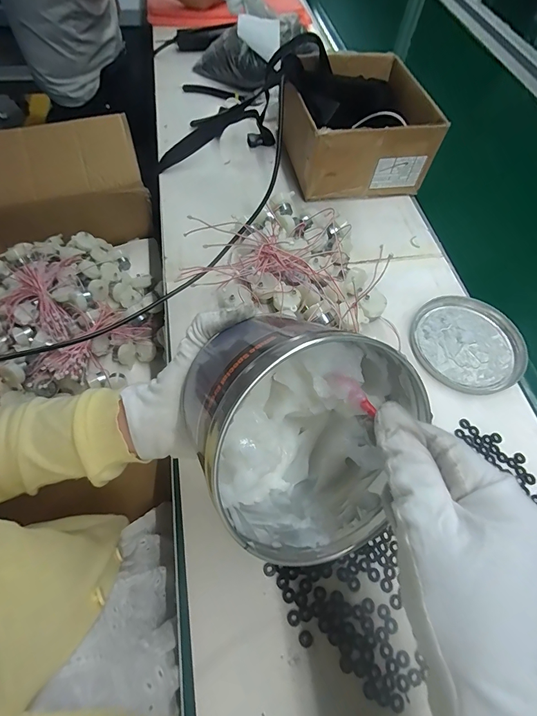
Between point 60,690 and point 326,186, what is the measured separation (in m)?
0.570

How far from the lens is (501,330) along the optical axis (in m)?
0.443

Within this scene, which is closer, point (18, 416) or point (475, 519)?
point (475, 519)

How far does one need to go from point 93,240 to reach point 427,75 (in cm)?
130.6

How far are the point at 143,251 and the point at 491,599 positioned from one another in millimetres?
700

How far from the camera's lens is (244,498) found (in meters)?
0.228

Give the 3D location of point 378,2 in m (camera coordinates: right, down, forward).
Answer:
(0.372, -1.206, 1.218)

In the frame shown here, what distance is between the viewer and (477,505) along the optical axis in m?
0.156

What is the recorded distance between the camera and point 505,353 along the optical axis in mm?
426

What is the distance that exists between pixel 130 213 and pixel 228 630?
2.061ft

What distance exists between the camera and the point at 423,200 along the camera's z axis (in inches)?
53.51

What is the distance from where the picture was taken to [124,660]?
23.7 centimetres

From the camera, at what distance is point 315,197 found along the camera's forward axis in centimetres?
53.1

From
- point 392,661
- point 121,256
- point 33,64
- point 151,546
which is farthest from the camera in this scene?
point 33,64

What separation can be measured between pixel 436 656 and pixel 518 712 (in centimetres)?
2.8

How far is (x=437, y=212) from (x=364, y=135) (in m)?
1.023

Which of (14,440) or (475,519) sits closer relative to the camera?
(475,519)

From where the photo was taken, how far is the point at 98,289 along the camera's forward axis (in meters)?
0.556

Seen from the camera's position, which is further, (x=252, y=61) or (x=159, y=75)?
(x=159, y=75)

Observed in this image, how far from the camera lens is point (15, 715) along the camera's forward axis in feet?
0.545

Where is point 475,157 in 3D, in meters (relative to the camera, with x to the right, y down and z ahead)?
(0.695, -0.673, 1.207)

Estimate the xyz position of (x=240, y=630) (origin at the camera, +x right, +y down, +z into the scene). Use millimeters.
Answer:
(-22, 215, 284)

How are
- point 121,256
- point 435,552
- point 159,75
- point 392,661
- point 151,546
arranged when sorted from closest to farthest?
point 435,552, point 392,661, point 151,546, point 121,256, point 159,75
